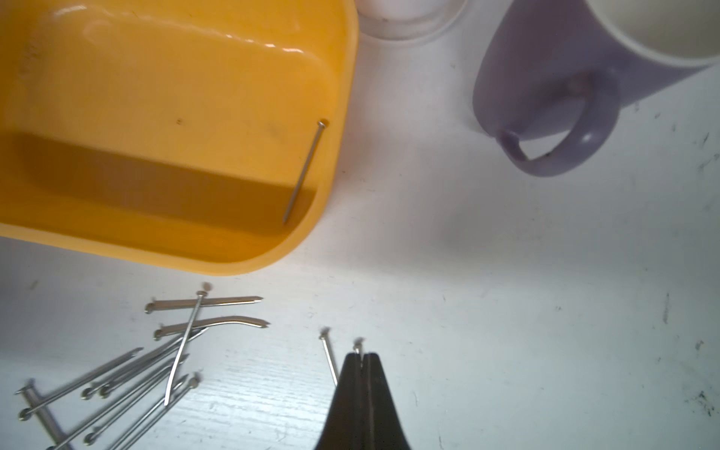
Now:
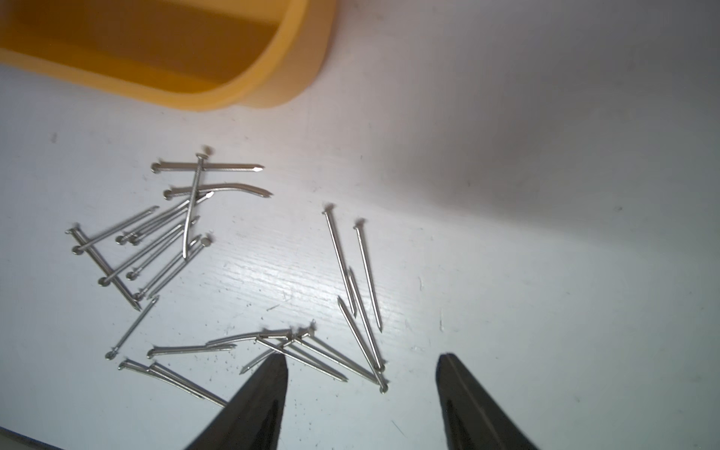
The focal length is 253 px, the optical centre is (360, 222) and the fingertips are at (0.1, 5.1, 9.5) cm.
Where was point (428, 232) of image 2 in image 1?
[417, 345]
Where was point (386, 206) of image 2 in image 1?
[379, 325]
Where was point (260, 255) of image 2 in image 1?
[252, 390]
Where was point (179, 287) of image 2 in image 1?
[150, 443]
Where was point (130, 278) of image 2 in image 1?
[88, 442]
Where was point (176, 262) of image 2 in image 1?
[153, 412]
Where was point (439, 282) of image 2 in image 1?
[433, 395]
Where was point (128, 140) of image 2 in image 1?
[122, 282]
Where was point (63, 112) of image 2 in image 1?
[54, 260]
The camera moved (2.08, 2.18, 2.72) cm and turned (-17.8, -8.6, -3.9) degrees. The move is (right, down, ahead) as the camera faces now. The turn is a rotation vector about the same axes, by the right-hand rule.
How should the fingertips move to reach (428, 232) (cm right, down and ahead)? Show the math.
Match in image 1: (417, 345)
Lens distortion: small, but non-square pixels can throw off triangulation
Depth ≈ 16.3 cm
Right of the camera = (x - centre x) * depth / focal length = (428 - 360) * 16.3 / 253 = 4.4 cm
Down from the camera = (y - centre y) * depth / focal length = (232 - 222) * 16.3 / 253 = 0.6 cm
Offset = (right, down, depth) - fingertips = (4.4, 0.6, 16.3) - (0.1, 5.1, 9.5) = (4.3, -4.5, 6.8) cm
Would the fingertips close on that exact spot? no
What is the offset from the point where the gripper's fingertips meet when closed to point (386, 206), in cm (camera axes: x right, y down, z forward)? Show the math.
Match in image 1: (379, 325)
Lens distortion: small, but non-square pixels can throw off triangulation
Depth ≈ 16.3 cm
Right of the camera = (x - centre x) * depth / focal length = (386 - 360) * 16.3 / 253 = 1.7 cm
Down from the camera = (y - centre y) * depth / focal length = (206 - 222) * 16.3 / 253 = -1.0 cm
Offset = (right, down, depth) - fingertips = (1.7, -1.0, 16.3) - (0.1, 5.1, 9.5) = (1.6, -6.1, 6.8) cm
Would the fingertips close on that exact spot? no
